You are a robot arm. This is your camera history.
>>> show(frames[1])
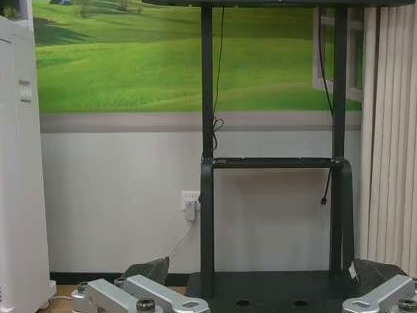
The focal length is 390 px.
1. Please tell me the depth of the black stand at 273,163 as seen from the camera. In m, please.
1.41 m
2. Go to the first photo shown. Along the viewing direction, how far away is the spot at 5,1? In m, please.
1.74 m
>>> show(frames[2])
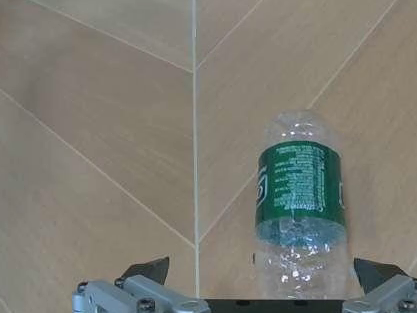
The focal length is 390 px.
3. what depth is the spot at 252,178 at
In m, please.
0.33 m
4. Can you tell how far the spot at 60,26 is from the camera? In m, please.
0.59 m
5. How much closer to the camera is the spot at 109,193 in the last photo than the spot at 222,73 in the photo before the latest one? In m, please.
1.29 m
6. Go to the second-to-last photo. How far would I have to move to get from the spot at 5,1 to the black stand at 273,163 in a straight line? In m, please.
1.31 m
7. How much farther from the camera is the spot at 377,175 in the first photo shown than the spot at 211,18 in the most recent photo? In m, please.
1.02 m
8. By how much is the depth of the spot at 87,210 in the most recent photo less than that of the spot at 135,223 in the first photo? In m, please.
1.40 m
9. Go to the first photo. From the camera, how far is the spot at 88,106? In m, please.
1.74 m
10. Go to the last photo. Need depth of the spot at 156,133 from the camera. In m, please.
0.40 m
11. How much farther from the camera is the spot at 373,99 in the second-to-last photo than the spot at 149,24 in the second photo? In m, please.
0.97 m
